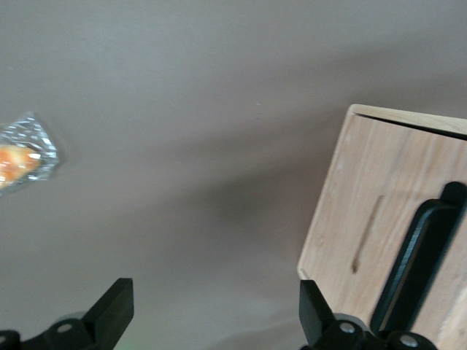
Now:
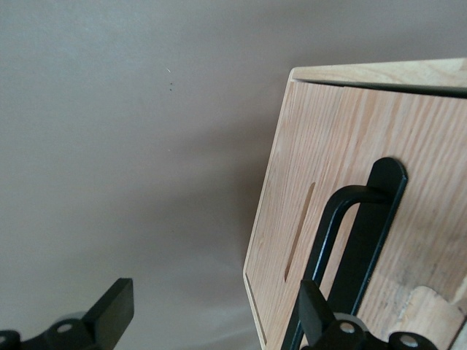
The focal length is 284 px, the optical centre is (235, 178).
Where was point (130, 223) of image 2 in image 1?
[212, 224]
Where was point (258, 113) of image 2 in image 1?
[322, 137]
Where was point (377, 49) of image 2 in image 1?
[418, 90]
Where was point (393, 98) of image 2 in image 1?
[459, 143]
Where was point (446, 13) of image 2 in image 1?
out of view
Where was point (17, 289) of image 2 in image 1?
[116, 275]
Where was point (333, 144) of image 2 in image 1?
[403, 168]
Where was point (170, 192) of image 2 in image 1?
[247, 199]
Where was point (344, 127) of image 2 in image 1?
[413, 157]
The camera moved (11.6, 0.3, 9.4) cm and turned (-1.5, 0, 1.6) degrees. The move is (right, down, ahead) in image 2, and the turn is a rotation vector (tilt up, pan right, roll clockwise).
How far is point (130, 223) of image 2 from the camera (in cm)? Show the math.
Same point in image 1: (212, 224)
Lens distortion: small
Corrected for the turn = (212, 224) rotated by (1.5, 0, -1.6) degrees = (213, 217)
Parallax in x = 213 − 130 = 83 px
Pixels from centre = 213 − 235 = -22 px
Depth = (focal length × move right − pixels from centre × move ahead) / parallax = (284 × 11.6 − (-22) × 9.4) / 83 = (3294.4 − (-206.8)) / 83 = 3501.2 / 83 = 42.2 cm
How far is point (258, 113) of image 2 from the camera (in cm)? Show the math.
Same point in image 1: (322, 137)
Lens distortion: small
Corrected for the turn = (322, 137) rotated by (1.5, 0, -1.6) degrees = (321, 127)
Parallax in x = 321 − 258 = 63 px
Pixels from centre = 321 − 235 = 86 px
Depth = (focal length × move right − pixels from centre × move ahead) / parallax = (284 × 11.6 − 86 × 9.4) / 63 = (3294.4 − 808.4) / 63 = 2486 / 63 = 39.5 cm
